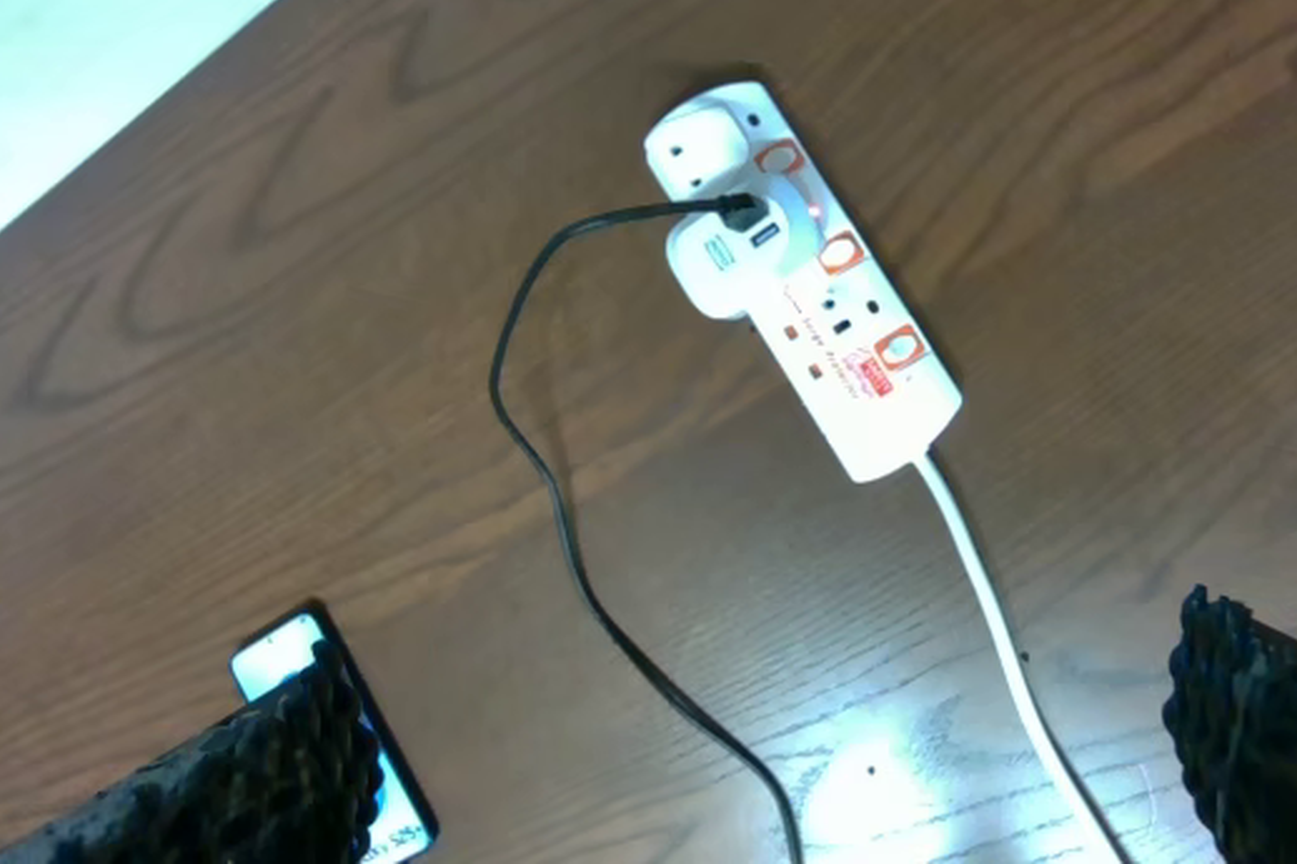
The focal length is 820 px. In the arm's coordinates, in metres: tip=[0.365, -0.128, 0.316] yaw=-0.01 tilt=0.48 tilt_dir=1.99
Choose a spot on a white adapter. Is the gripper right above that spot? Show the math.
White adapter: pixel (774, 264)
Spot straight below the gripper: (878, 483)
Error right in the image ≈ -0.043 m
Error up in the image ≈ 0.101 m
Image right, in the arm's axes = (cos(yaw), sin(yaw)) = (cos(-0.01), sin(-0.01)) = (1.000, -0.010)
Image up, in the arm's axes = (-sin(yaw), cos(yaw)) = (0.010, 1.000)
Move = error right × image right + error up × image up = -0.043 × (1.000, -0.010) + 0.101 × (0.010, 1.000) = (-0.042, 0.101) m
Goal = tip + move = (0.365, -0.128) + (-0.042, 0.101) = (0.323, -0.027) m
Length of the move = √((-0.042)² + 0.101²) = 0.109 m
Lined up (within 0.02 m)? 0.109 ≥ 0.02, so no
